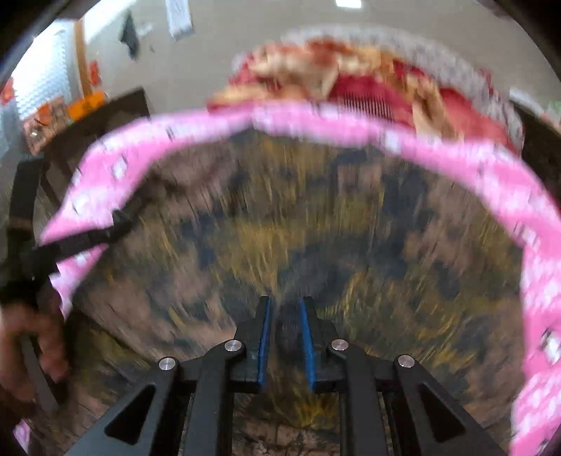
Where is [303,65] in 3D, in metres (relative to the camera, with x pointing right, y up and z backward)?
(0.059, 0.505, -0.441)

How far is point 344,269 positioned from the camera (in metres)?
0.14

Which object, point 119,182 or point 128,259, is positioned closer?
point 128,259

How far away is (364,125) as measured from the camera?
286 mm

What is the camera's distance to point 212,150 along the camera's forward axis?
21.9 cm

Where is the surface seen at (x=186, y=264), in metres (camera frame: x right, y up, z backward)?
(-0.075, -0.013, -0.158)

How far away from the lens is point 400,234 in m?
0.15

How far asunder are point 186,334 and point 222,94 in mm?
483

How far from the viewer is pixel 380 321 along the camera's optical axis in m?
0.12

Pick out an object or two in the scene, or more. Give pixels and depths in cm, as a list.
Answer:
- garment (280,217): 16.8 cm

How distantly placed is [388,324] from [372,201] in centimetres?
9.7

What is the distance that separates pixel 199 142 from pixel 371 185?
0.667ft

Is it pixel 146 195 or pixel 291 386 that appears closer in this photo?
pixel 291 386

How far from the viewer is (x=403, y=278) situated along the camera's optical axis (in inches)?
5.13

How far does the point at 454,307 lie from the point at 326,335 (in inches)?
4.30

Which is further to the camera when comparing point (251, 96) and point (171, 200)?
point (251, 96)

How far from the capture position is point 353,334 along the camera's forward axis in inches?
4.51

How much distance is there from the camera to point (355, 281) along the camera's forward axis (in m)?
0.13
